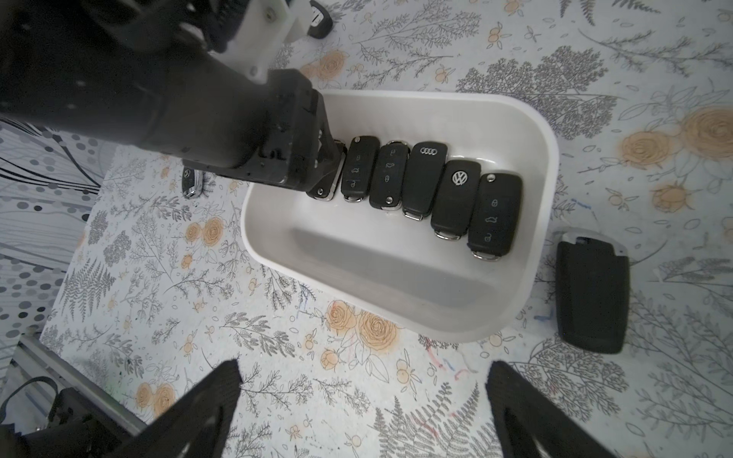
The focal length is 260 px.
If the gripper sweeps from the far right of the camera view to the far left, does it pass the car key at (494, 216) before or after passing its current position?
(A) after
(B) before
B

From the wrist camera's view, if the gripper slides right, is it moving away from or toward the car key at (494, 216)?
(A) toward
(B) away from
A

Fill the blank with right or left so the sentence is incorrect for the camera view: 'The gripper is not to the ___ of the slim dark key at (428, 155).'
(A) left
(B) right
A

